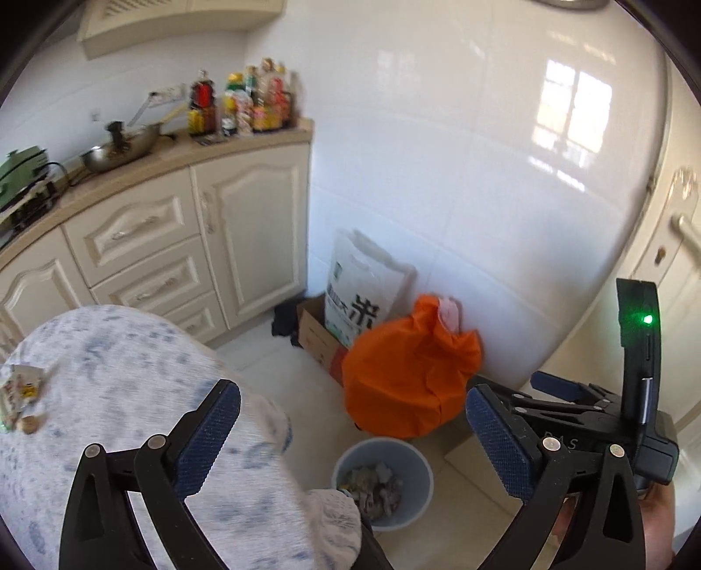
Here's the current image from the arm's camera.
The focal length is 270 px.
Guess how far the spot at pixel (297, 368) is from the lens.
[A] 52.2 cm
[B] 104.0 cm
[B] 104.0 cm
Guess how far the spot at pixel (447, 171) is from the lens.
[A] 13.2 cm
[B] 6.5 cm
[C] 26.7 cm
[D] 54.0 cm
[D] 54.0 cm
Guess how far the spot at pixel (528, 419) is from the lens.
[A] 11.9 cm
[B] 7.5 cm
[A] 11.9 cm
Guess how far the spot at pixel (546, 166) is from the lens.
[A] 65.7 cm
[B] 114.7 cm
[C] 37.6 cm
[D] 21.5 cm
[C] 37.6 cm
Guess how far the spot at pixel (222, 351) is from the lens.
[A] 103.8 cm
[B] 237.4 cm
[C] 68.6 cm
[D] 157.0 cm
[A] 103.8 cm
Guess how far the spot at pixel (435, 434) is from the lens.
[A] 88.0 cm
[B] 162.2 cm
[A] 88.0 cm
